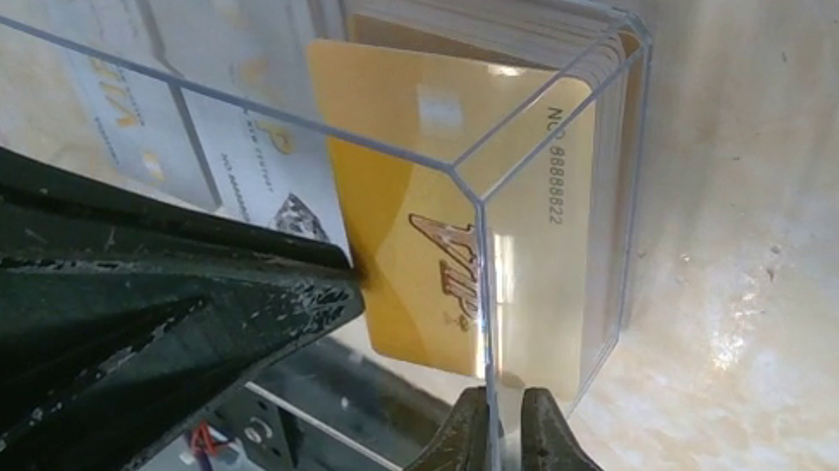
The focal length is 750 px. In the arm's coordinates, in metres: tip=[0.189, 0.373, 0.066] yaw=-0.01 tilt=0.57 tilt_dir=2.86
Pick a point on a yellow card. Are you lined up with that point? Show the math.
Yellow card: pixel (420, 102)
Where the gripper would land: (577, 320)
Gap right in the picture: about -0.034 m
Gap up in the picture: about 0.046 m
Picture right, in the arm's axes = (cos(yaw), sin(yaw)) = (cos(-0.01), sin(-0.01)) = (1.000, -0.010)
Picture up, in the arm's axes = (-sin(yaw), cos(yaw)) = (0.010, 1.000)
Move = gap right * picture right + gap up * picture up = -0.034 * (1.000, -0.010) + 0.046 * (0.010, 1.000) = (-0.034, 0.046) m
Target = tip + move = (0.189, 0.373) + (-0.034, 0.046) = (0.155, 0.419) m
Distance to move = sqrt((-0.034)^2 + 0.046^2) = 0.057 m
Lined up (within 0.02 m)? 0.057 >= 0.02, so no
